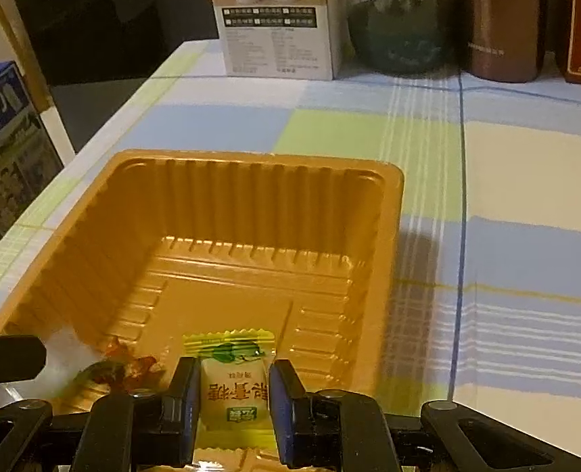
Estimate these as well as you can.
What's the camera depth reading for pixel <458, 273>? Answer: 0.340m
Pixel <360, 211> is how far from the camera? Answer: 0.339m
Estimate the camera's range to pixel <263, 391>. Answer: 0.139m
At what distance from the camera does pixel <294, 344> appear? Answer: 0.309m
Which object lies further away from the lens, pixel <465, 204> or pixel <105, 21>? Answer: pixel <105, 21>
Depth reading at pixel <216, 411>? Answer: 0.135m
